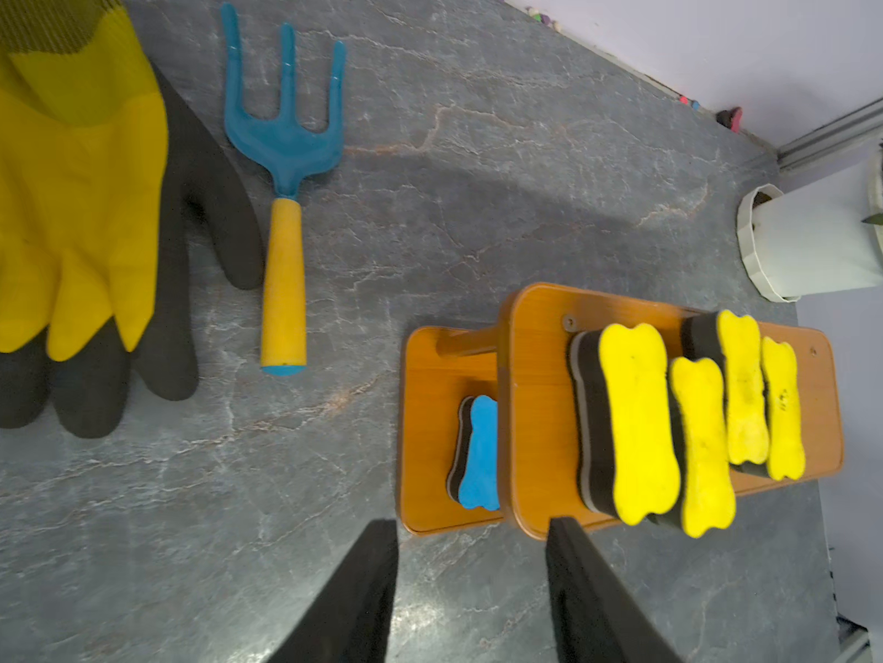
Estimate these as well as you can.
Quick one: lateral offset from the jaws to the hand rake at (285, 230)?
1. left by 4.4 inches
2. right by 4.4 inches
1
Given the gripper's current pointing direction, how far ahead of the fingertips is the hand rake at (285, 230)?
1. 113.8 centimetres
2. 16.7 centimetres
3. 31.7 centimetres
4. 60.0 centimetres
2
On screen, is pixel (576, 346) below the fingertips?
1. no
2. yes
1
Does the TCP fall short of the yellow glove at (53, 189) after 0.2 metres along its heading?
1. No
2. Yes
1
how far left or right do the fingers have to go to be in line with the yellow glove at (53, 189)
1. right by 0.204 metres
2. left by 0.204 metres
2
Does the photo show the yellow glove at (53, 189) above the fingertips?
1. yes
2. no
1
